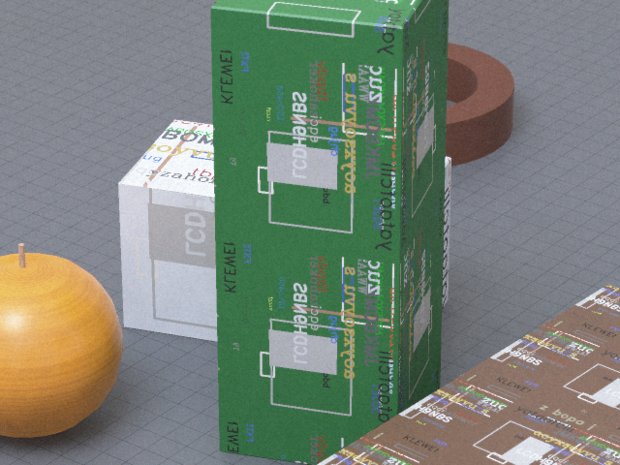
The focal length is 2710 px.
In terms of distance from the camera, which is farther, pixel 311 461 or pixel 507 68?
pixel 507 68

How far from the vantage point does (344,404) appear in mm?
1091

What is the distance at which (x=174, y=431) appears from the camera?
1.13 metres

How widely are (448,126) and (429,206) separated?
258 millimetres

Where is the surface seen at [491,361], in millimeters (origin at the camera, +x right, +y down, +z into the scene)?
(71, 51, 1066)

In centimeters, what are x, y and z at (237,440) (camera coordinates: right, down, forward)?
(-3.0, 8.5, 111.3)

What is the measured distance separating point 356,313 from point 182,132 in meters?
0.19

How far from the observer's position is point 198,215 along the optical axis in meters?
1.17

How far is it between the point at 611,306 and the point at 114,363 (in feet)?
0.67

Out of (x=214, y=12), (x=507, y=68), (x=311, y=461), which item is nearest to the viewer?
(x=214, y=12)

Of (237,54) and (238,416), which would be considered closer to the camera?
(237,54)

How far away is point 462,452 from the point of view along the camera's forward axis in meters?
1.01

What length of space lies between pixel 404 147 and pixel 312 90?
0.04 meters

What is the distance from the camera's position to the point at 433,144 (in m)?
1.09

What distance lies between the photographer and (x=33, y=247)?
1.28 metres

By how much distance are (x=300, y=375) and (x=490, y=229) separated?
0.23 meters

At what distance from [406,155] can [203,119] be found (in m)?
0.38

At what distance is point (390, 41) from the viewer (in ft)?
3.33

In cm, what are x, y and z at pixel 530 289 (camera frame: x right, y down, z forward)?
(10.1, 2.6, 124.5)

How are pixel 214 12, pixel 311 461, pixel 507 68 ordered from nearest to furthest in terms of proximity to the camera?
pixel 214 12 → pixel 311 461 → pixel 507 68

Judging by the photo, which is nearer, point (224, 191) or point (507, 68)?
point (224, 191)

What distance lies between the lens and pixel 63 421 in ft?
3.63

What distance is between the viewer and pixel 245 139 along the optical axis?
1050 mm
